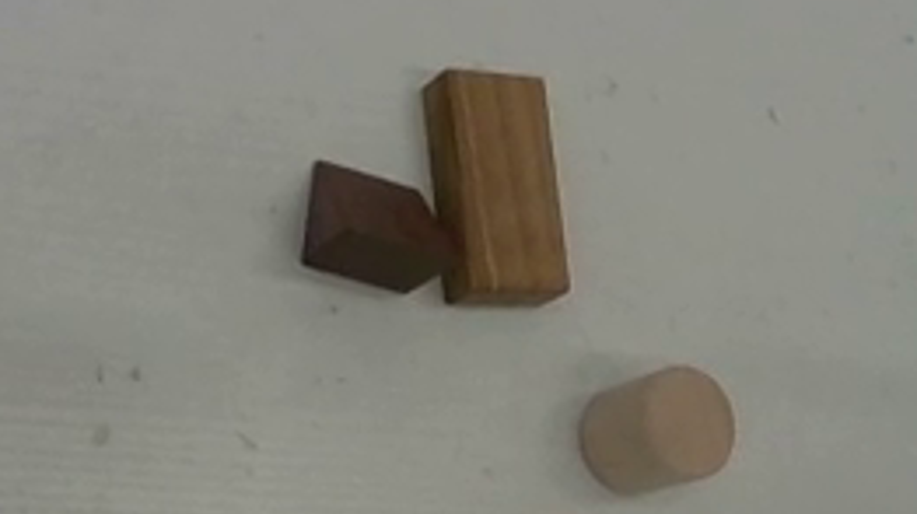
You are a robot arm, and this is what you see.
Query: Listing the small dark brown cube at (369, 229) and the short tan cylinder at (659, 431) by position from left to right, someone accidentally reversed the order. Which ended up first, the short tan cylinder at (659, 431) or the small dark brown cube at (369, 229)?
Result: the short tan cylinder
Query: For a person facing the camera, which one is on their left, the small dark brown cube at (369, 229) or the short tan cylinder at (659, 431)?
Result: the short tan cylinder
